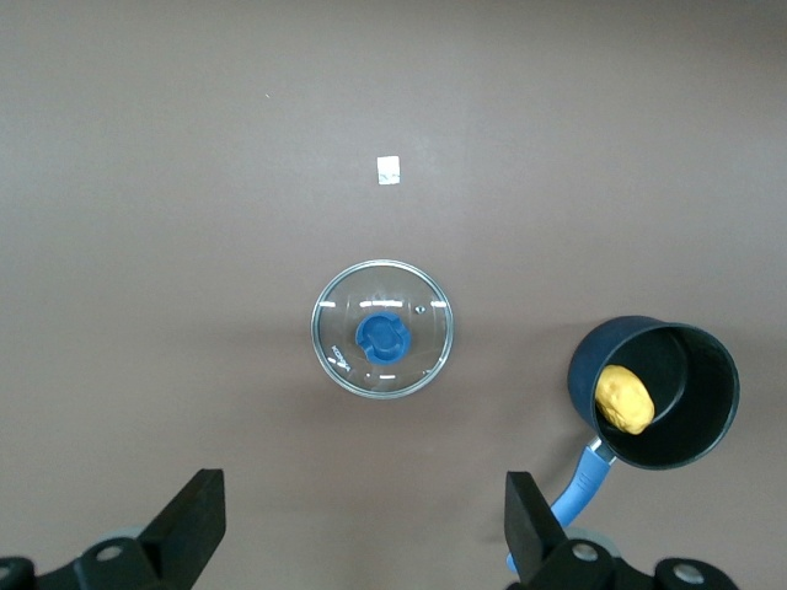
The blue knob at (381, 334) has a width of 5.3 cm.
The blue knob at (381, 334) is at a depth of 53.0 cm.
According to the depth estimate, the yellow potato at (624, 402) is 55.6 cm from the camera.
